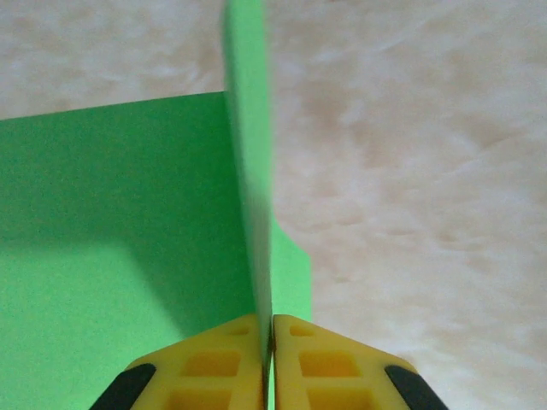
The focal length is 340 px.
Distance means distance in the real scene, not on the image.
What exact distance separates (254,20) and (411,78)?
14.5 cm

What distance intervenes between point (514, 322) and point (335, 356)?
242 mm

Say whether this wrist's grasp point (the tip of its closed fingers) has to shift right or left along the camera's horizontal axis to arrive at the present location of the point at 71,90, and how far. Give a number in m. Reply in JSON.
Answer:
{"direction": "left", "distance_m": 0.186}

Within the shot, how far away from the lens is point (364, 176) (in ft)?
0.881

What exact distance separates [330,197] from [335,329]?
10.1 centimetres

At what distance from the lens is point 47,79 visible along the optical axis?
318 mm

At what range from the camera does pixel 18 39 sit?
32.9 centimetres

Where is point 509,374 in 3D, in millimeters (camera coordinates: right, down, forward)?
(172, 118, 236)

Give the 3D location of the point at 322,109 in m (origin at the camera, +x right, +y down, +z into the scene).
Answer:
(0.046, -0.082, 0.280)

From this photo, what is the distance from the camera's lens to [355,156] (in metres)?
0.271

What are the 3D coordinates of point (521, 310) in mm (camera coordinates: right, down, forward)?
(184, 74, 241)

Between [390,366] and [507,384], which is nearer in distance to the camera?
[390,366]

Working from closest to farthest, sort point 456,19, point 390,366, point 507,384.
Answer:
1. point 390,366
2. point 507,384
3. point 456,19

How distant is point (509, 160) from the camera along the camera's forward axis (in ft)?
0.841

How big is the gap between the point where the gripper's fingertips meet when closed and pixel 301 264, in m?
0.172

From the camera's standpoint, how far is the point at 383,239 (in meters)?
0.260

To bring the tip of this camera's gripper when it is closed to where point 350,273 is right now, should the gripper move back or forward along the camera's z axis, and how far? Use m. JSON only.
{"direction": "forward", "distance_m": 0.165}

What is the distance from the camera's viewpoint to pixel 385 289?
255mm

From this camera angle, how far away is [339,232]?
26.5 cm

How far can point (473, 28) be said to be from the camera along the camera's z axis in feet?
0.898

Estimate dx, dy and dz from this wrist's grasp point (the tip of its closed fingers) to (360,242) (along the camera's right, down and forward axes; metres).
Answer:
(0.071, -0.008, 0.168)

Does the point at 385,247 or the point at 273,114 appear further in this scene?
the point at 273,114

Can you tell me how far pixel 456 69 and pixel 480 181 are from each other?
0.094 m

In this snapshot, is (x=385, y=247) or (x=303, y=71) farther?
(x=303, y=71)

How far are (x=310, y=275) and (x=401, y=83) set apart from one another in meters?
0.174

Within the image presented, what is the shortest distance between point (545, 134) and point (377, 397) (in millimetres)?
294

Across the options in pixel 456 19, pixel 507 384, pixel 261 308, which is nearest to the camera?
pixel 261 308
